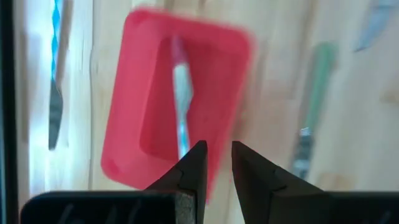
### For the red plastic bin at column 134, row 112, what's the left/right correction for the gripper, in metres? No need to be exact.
From here, 0.10 metres to the left.

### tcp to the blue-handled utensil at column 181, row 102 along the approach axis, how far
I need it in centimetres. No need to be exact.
14 centimetres more.

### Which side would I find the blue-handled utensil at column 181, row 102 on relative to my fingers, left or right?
Left, as far as I can tell.

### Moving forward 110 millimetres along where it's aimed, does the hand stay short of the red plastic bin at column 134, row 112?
Yes.

